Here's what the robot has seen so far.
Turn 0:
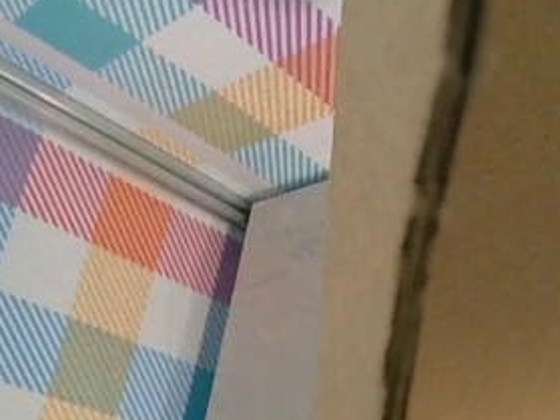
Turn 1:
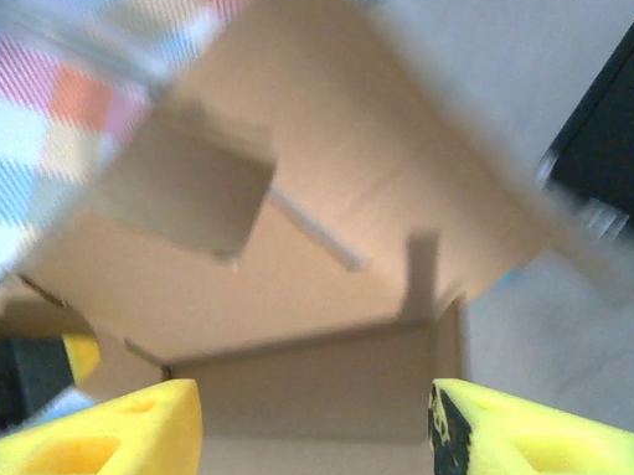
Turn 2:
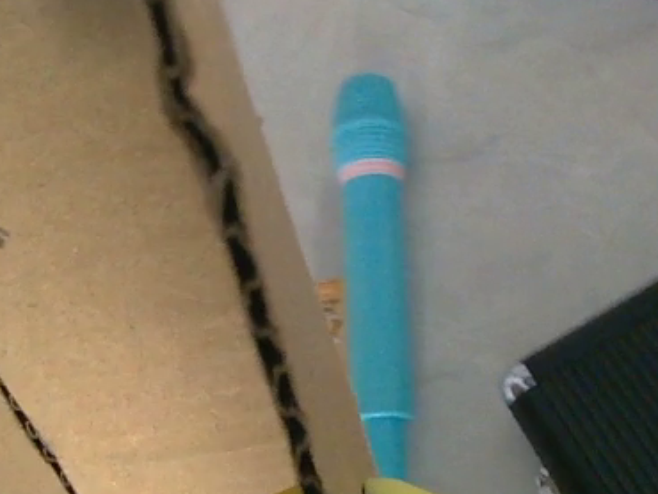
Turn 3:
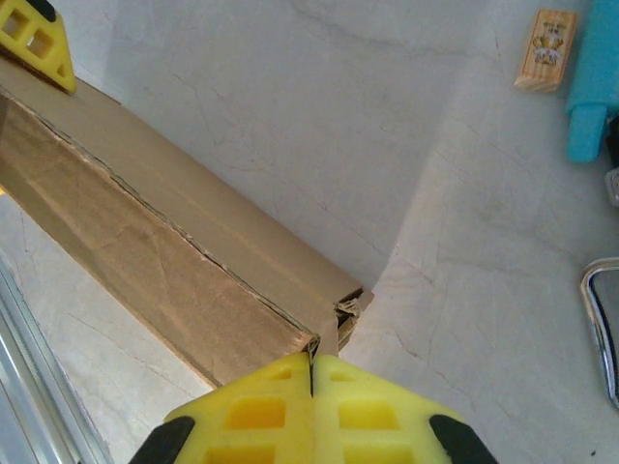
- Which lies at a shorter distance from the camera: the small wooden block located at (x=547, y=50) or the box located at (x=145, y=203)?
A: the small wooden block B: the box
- B: the box
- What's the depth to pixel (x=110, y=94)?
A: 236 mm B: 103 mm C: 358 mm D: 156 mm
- C: 358 mm
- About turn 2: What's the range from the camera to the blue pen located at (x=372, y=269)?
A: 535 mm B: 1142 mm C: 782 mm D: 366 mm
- D: 366 mm
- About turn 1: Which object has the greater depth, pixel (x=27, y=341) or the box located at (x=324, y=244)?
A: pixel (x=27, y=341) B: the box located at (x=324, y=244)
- A: pixel (x=27, y=341)
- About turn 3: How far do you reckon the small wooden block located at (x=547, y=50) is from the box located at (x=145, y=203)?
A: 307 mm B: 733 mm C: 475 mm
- A: 307 mm
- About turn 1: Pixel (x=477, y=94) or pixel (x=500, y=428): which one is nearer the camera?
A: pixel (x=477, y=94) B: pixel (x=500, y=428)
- B: pixel (x=500, y=428)
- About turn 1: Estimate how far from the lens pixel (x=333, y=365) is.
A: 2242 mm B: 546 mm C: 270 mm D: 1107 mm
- C: 270 mm
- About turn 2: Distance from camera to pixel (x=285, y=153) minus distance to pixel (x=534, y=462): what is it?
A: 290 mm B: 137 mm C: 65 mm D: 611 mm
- B: 137 mm
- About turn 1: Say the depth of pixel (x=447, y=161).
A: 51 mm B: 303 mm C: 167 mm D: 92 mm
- C: 167 mm
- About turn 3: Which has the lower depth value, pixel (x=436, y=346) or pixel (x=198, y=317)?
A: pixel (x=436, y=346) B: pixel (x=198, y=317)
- B: pixel (x=198, y=317)
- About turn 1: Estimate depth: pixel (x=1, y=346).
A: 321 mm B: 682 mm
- A: 321 mm
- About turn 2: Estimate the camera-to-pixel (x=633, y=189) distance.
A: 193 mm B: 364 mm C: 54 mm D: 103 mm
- B: 364 mm
